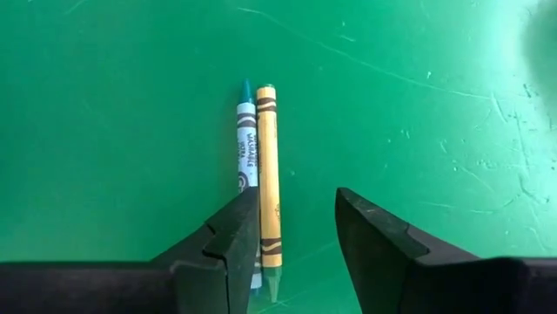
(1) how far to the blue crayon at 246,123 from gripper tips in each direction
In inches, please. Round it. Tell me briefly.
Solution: Move 1 inch left, 1 inch up and 1 inch forward.
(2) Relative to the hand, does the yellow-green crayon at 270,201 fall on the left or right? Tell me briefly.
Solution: Left, no doubt.
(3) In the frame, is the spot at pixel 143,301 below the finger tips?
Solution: Yes.
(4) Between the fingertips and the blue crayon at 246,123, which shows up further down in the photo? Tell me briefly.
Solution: In the photo, the fingertips appear further down.
